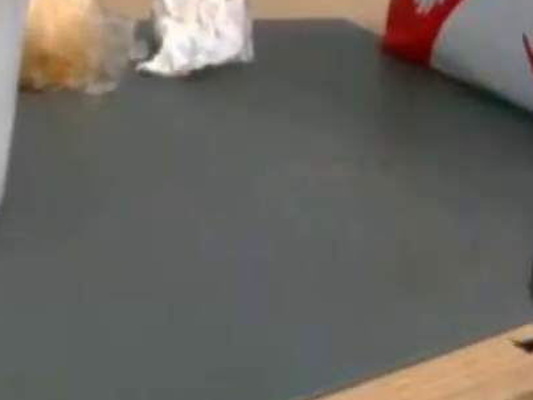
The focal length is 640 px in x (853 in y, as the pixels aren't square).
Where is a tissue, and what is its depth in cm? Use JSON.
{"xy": [203, 27], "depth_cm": 44.8}
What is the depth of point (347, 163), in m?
0.361
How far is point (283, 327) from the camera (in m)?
0.236
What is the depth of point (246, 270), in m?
0.264
